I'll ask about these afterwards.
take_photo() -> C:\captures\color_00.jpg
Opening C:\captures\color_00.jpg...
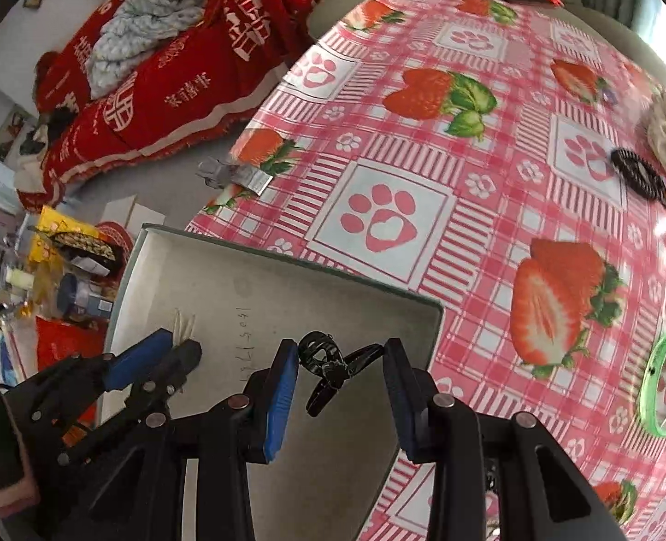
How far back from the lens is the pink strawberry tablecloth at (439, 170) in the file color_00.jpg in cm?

16.6

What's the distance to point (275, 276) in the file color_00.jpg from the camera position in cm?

16.0

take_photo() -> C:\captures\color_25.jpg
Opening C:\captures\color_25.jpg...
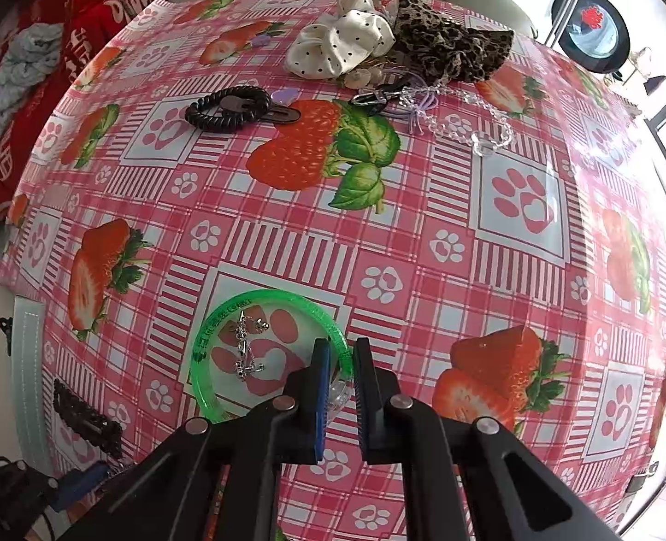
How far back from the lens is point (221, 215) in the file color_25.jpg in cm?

14.8

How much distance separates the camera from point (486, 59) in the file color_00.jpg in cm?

18.4

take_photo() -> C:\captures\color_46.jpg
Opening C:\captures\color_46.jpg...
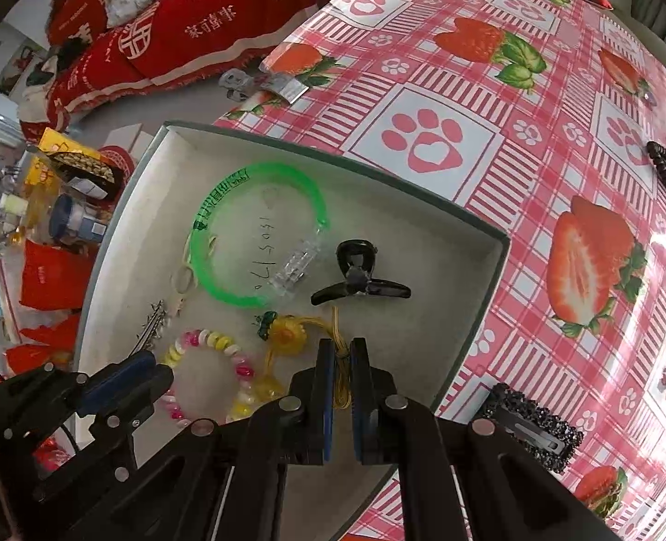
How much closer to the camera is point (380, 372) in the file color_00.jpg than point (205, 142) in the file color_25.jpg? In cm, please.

2.5

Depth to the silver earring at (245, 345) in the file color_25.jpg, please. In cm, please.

13.0

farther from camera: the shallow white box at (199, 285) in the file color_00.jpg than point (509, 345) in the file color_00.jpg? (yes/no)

Yes

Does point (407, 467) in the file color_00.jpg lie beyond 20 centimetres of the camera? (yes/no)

No

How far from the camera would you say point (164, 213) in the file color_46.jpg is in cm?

17.1

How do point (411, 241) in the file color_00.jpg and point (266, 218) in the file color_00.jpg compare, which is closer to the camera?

point (411, 241) in the file color_00.jpg

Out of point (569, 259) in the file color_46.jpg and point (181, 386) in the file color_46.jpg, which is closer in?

point (569, 259) in the file color_46.jpg

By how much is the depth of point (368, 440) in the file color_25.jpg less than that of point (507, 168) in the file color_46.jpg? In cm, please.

6.0

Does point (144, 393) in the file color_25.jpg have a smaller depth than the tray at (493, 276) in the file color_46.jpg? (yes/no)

No

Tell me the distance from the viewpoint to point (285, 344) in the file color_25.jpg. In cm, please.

13.0

